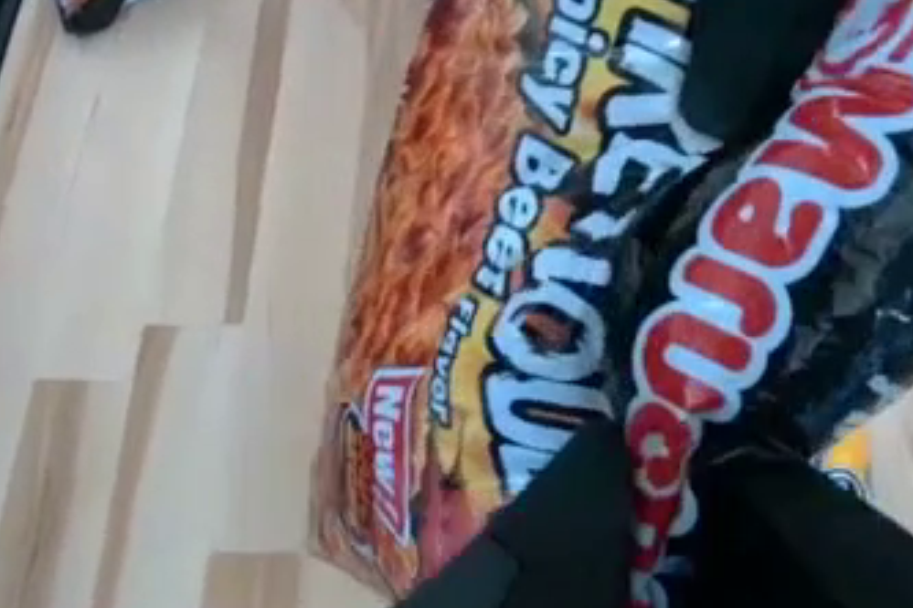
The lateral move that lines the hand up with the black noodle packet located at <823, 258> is 14 millimeters to the right.
